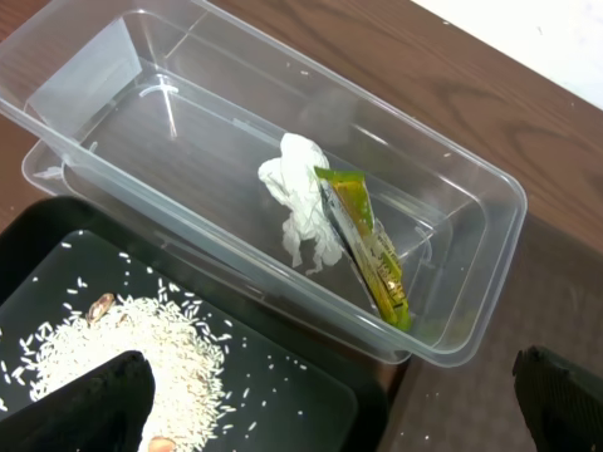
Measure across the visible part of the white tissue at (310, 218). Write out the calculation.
Actual size ≈ 10.3 cm
Edge pixels: (282, 139), (327, 264)
Apparent size = √((327 − 282)² + (264 − 139)²) = 133 px
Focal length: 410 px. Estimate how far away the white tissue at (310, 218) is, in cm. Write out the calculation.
Depth = focal length × actual size ÷ apparent size = 410 × 10.3 ÷ 133 = 31.8 cm
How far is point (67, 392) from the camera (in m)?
0.073
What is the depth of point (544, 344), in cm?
34.7
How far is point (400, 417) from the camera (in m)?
0.301
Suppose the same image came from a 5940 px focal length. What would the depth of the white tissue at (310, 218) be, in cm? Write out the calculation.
Depth = focal length × actual size ÷ apparent size = 5940 × 10.3 ÷ 133 = 460.0 cm
